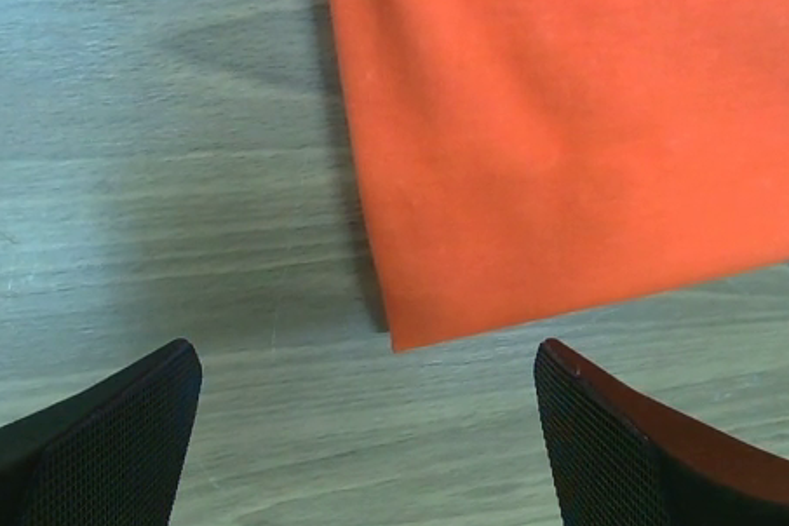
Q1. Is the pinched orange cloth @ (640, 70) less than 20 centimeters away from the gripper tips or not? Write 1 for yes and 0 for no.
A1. 1

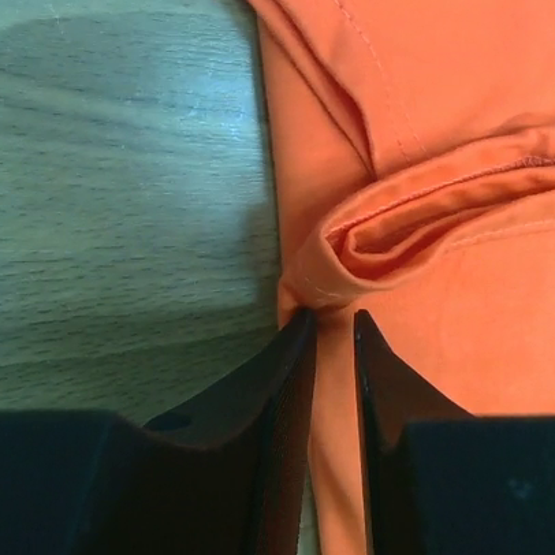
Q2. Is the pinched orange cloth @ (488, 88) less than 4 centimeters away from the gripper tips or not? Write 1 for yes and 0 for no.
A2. 0

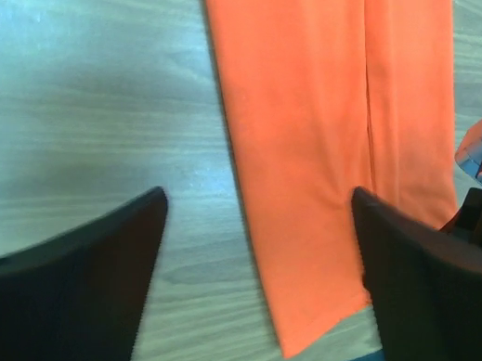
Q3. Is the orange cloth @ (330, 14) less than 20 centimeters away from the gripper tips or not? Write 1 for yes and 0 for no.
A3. 1

